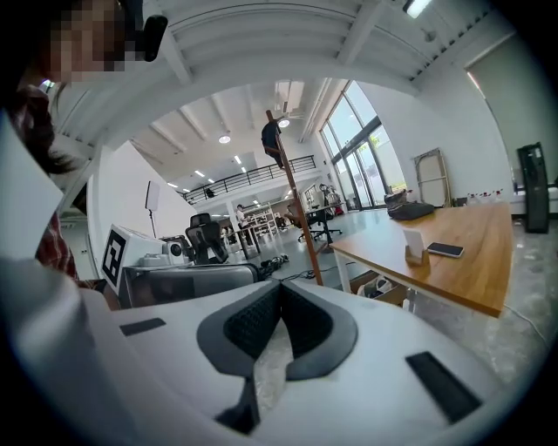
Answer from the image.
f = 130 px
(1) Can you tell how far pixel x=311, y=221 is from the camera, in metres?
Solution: Estimated at 3.269 m.
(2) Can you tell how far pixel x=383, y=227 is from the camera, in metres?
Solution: Estimated at 0.935 m.
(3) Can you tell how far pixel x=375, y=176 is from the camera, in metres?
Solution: Estimated at 3.957 m.
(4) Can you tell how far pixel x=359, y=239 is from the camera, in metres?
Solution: Estimated at 0.901 m.
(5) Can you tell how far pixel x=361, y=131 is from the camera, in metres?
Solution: Estimated at 3.644 m.
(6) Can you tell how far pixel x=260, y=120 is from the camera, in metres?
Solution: Estimated at 5.388 m.
